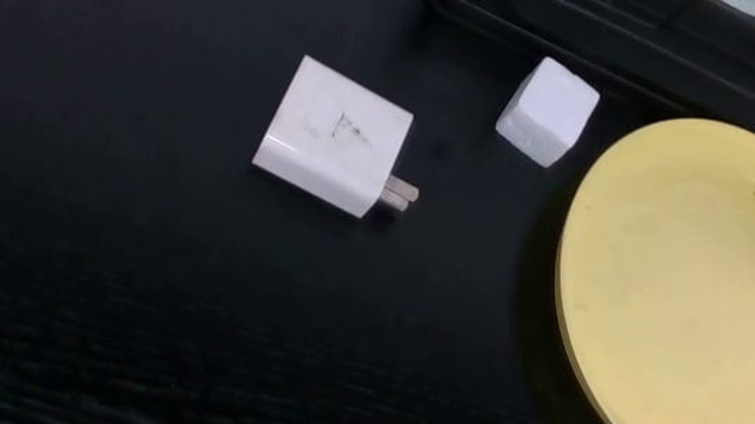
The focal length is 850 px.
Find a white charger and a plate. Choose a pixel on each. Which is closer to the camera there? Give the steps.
White charger: pixel (335, 135), depth ~ 36.3 cm
Plate: pixel (717, 310), depth ~ 44.1 cm
Depths: 36.3 < 44.1
Answer: white charger
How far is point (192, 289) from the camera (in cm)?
34.7
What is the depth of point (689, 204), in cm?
45.6
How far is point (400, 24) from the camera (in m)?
0.426
